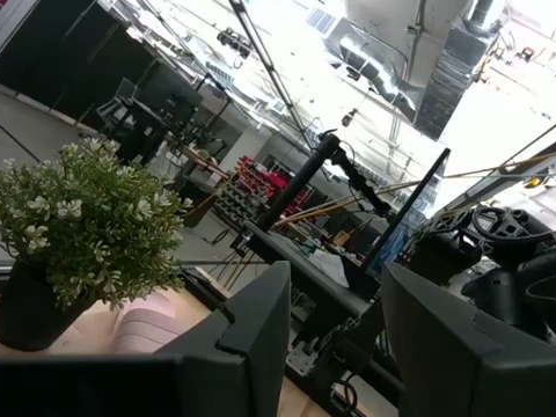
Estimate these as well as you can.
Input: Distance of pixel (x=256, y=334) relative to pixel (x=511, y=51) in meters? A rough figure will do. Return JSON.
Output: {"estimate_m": 3.2}
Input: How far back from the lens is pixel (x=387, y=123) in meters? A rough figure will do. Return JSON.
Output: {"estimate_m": 4.4}
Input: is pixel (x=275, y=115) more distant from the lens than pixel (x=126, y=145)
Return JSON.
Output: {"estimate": true}
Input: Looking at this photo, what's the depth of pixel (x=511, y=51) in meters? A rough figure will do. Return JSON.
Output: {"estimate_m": 2.6}
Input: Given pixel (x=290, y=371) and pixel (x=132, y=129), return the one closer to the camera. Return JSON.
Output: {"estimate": "pixel (x=290, y=371)"}
